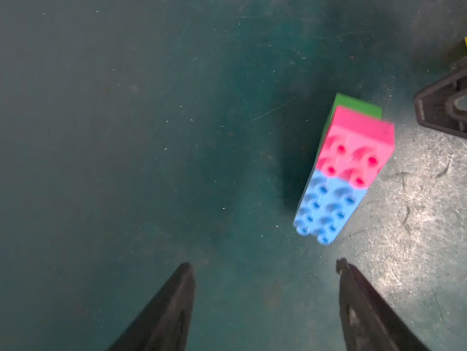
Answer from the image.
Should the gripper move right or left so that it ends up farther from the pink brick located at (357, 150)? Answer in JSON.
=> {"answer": "left"}
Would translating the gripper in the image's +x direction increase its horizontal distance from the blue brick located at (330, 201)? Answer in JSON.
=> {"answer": false}
